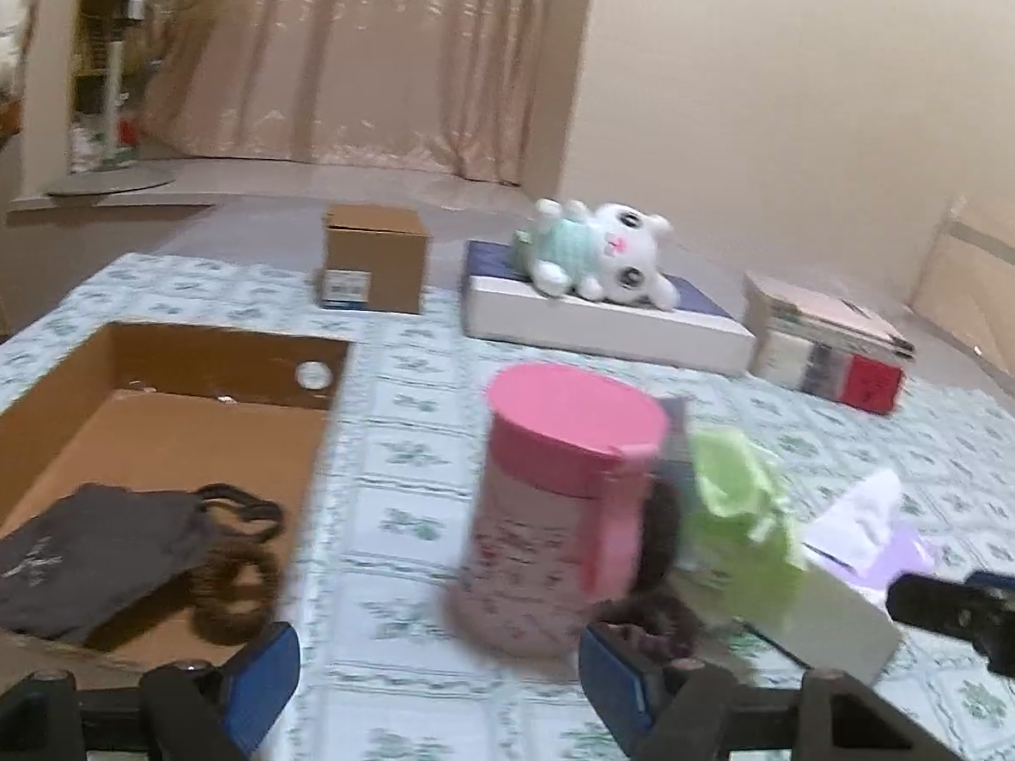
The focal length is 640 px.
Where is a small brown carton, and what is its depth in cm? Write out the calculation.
Position in the image: (374, 246)
Opposite edges: (325, 254), (425, 261)
Apparent size = sqrt((425 - 325)^2 + (261 - 254)^2) = 100 px
True size ≈ 11.8 cm
Distance = focal length * true size / apparent size = 640 * 11.8 / 100 = 75.5 cm
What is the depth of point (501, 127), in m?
1.966
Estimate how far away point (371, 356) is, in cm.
64.0
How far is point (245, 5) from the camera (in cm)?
174.8
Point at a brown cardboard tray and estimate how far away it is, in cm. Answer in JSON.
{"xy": [150, 405], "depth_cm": 49.2}
